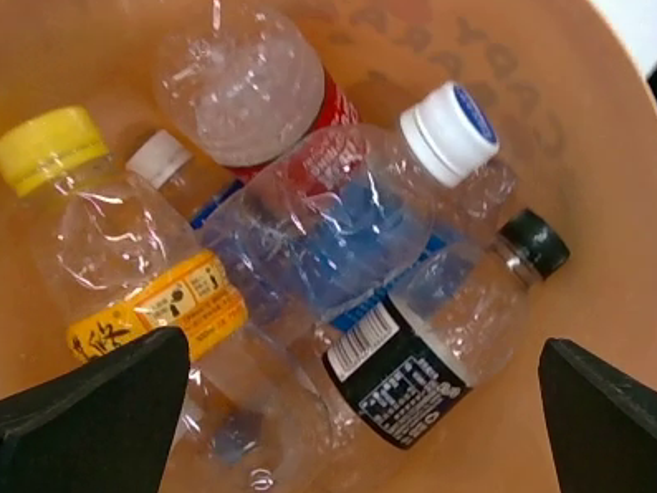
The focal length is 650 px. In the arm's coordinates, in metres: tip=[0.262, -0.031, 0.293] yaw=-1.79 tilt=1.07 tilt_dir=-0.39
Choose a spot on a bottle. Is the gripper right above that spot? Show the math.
Bottle: at (128, 272)
Where the gripper would land: (296, 357)
Gap right in the image ~ -0.057 m
Gap up in the image ~ 0.024 m
Image right, in the arm's axes = (cos(yaw), sin(yaw)) = (cos(-1.79), sin(-1.79)) = (-0.217, -0.976)
Image up, in the arm's axes = (-sin(yaw), cos(yaw)) = (0.976, -0.217)
Move = gap right * image right + gap up * image up = -0.057 * (-0.217, -0.976) + 0.024 * (0.976, -0.217) = (0.036, 0.050) m
Target = tip + move = (0.262, -0.031) + (0.036, 0.050) = (0.298, 0.019) m
Length of the move = sqrt(0.036**2 + 0.050**2) = 0.062 m
Lined up (within 0.02 m)? 0.062 >= 0.02, so no
